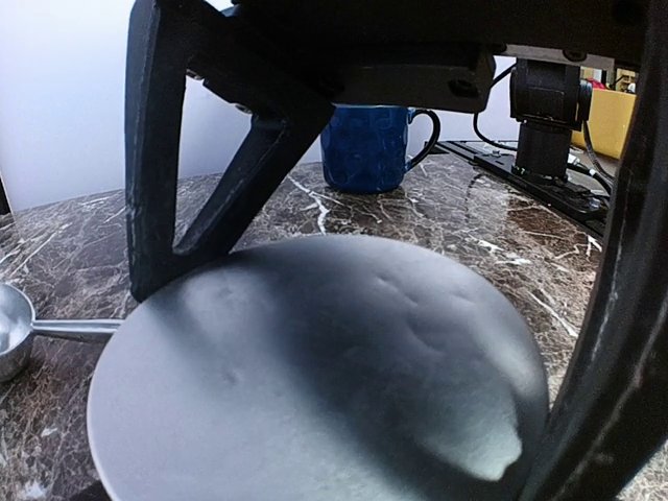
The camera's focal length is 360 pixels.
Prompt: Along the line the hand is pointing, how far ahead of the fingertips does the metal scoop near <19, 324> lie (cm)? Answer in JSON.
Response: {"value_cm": 5}

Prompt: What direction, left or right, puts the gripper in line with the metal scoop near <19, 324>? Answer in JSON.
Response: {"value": "left"}

